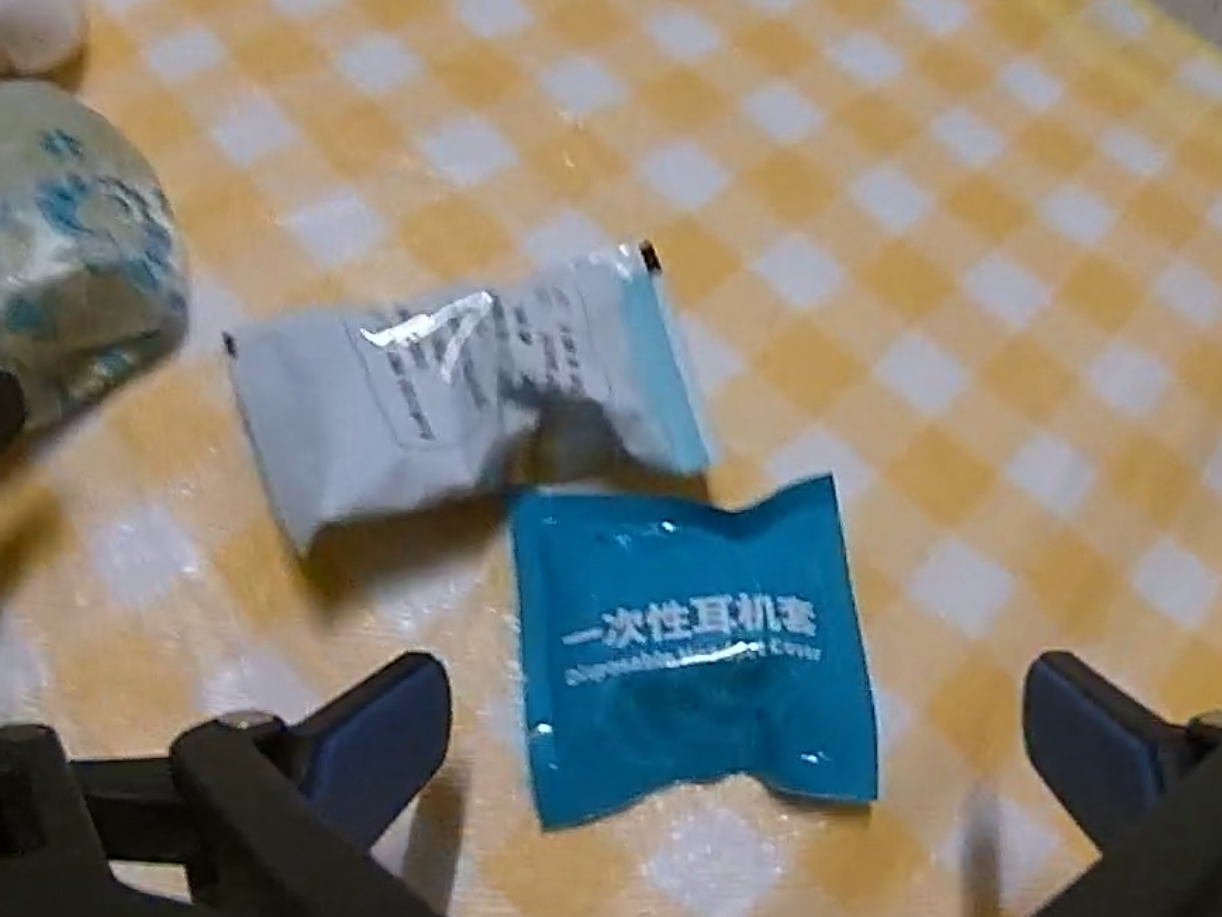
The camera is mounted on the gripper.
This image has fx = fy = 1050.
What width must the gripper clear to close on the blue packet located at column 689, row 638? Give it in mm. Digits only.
63
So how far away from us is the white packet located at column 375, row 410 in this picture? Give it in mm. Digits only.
188
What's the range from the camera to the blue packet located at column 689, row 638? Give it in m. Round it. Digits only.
0.18
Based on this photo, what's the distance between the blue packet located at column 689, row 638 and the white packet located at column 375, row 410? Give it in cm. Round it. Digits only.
7
